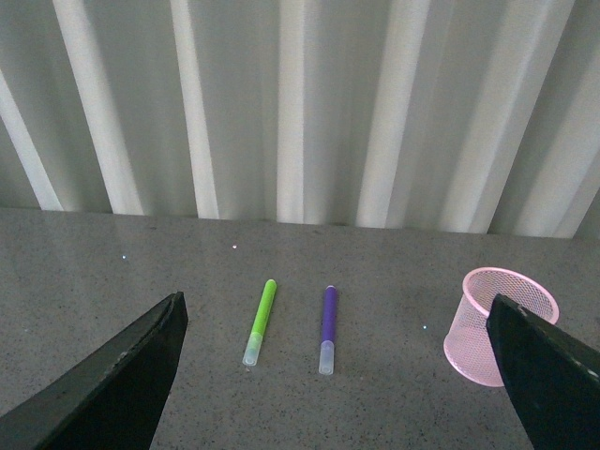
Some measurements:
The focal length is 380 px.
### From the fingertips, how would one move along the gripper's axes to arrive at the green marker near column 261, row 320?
The move is 0.055 m to the left, 0.253 m down and 0.262 m forward.

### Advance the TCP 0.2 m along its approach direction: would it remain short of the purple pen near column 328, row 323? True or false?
True

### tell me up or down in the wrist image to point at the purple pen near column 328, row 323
Down in the wrist-cam view.

